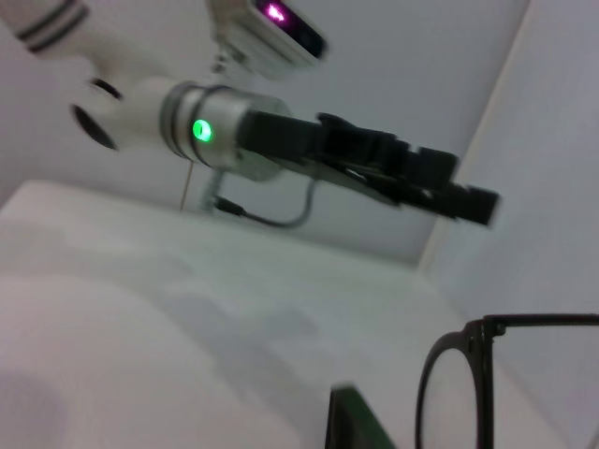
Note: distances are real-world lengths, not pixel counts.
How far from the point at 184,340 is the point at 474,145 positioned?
516 mm

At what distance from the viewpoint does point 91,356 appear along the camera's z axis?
0.44 m

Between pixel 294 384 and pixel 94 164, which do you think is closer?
pixel 294 384

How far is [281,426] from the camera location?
440 mm

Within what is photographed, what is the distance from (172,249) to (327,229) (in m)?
0.28

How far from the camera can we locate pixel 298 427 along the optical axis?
1.460 ft

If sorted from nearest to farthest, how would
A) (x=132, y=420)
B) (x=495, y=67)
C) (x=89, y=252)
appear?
(x=132, y=420) < (x=89, y=252) < (x=495, y=67)

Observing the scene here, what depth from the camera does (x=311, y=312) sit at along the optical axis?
0.61m

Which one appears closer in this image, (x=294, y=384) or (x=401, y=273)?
(x=294, y=384)

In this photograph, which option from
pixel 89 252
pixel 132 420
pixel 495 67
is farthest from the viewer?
pixel 495 67

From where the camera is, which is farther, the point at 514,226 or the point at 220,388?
the point at 514,226

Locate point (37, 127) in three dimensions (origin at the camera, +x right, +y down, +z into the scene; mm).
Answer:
(-332, -122, 709)

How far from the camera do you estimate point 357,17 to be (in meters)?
0.73

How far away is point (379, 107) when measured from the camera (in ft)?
2.59

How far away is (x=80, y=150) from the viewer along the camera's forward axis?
0.73 meters

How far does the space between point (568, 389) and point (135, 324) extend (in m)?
0.41

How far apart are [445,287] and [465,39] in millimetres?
341

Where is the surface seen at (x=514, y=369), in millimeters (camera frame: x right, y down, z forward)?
(230, 158, 631)

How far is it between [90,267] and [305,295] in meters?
0.23

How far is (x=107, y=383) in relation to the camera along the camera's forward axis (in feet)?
1.38

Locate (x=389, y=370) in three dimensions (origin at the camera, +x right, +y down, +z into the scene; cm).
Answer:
(8.3, 14.3, 55.9)

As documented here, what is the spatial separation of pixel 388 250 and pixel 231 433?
50.6 cm

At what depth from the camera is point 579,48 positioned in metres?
0.65
